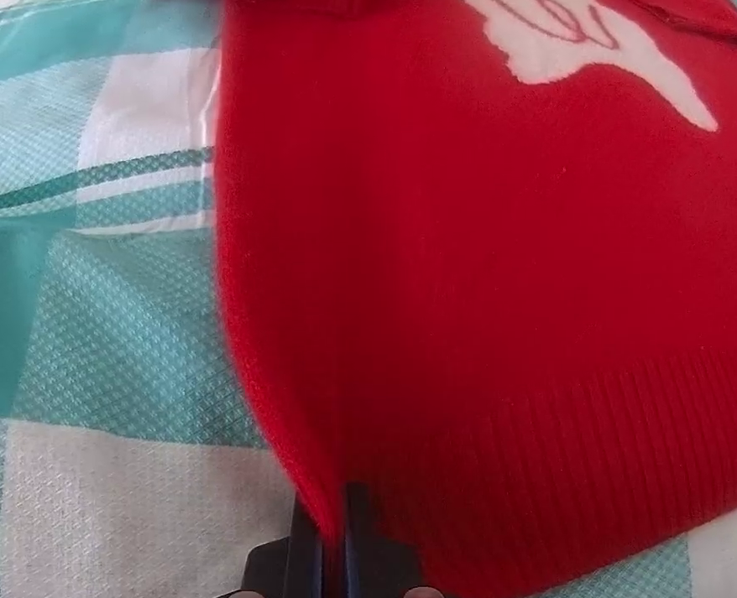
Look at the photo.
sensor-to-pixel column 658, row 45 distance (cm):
22.9
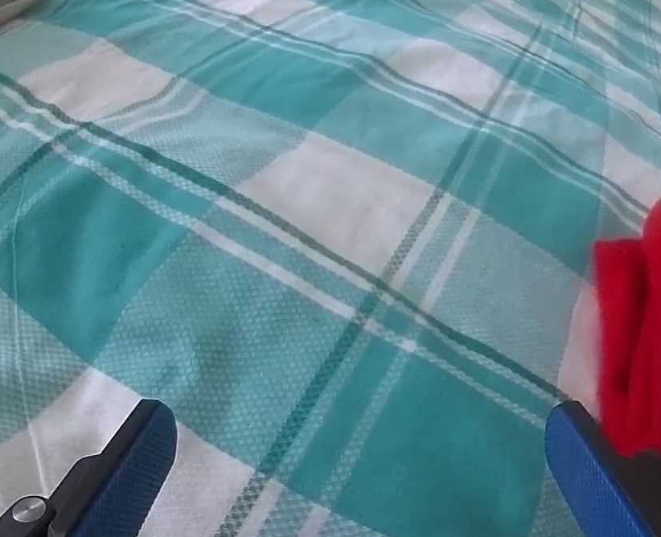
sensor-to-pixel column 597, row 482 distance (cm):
7.9
